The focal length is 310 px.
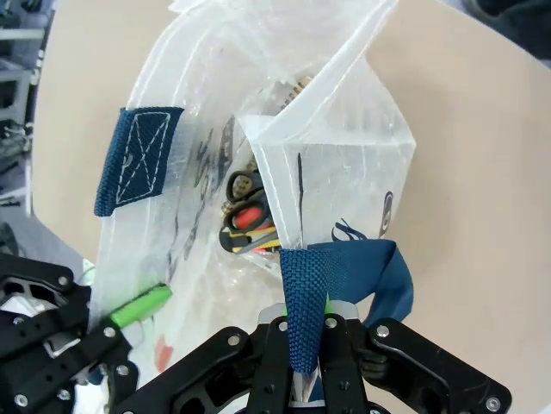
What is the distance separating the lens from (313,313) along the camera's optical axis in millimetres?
102

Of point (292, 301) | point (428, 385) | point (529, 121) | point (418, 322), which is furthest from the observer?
point (418, 322)

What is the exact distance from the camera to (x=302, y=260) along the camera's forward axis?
0.11 meters

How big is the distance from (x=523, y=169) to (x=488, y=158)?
4.9 cm

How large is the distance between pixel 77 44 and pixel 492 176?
0.68 metres

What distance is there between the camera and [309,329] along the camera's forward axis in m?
0.10

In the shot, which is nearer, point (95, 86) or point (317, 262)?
point (317, 262)

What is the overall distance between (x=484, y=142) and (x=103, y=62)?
555 millimetres

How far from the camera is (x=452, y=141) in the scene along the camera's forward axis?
29.4 cm

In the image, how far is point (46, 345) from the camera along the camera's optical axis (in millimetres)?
119

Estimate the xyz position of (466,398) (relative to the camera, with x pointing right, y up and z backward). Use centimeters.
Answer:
(5.2, -4.9, -6.2)

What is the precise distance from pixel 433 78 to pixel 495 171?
123 mm

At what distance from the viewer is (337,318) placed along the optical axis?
0.358ft

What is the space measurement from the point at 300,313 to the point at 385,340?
1.18 inches

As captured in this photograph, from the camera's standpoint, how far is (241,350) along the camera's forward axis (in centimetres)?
9.4

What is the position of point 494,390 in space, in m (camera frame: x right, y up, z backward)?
(0.062, -0.048, -0.061)

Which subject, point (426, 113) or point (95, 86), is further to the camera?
point (95, 86)

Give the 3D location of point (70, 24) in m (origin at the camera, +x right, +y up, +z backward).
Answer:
(-0.384, 0.366, -0.433)

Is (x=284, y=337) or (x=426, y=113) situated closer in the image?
(x=284, y=337)

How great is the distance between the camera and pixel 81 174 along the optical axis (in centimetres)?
50.7

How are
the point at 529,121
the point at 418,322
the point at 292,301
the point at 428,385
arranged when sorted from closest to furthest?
the point at 428,385 → the point at 292,301 → the point at 529,121 → the point at 418,322

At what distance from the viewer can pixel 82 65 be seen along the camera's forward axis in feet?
1.46

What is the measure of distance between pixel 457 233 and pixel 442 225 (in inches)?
0.86
